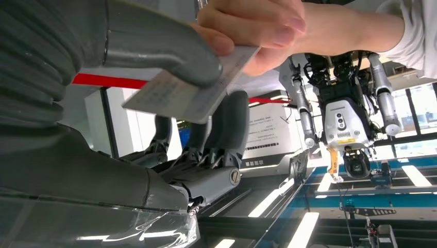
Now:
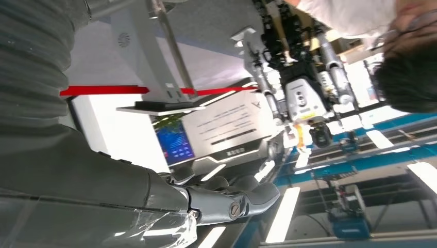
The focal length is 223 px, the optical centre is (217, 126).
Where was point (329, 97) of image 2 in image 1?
[373, 124]
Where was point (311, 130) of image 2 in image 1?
[345, 157]
